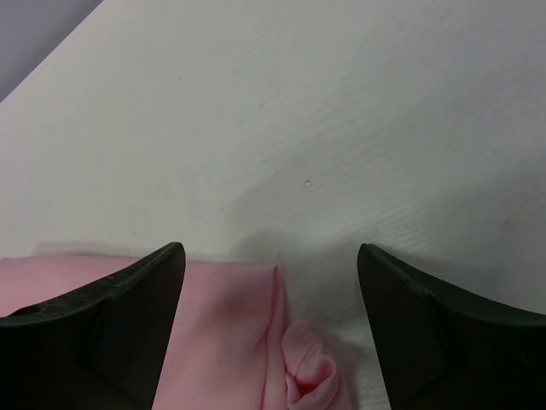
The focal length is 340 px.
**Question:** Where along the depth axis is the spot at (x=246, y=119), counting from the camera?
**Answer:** about 19.1 cm

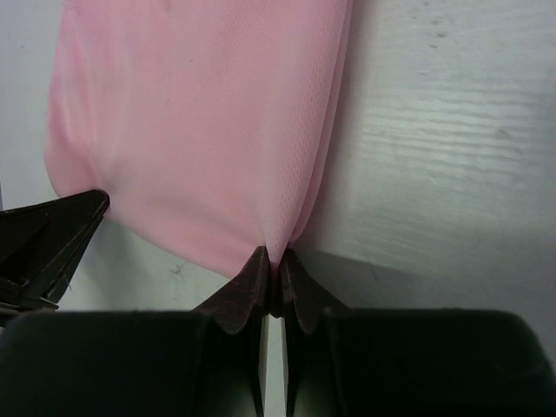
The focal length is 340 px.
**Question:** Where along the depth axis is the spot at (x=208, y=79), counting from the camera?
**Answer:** about 16.6 cm

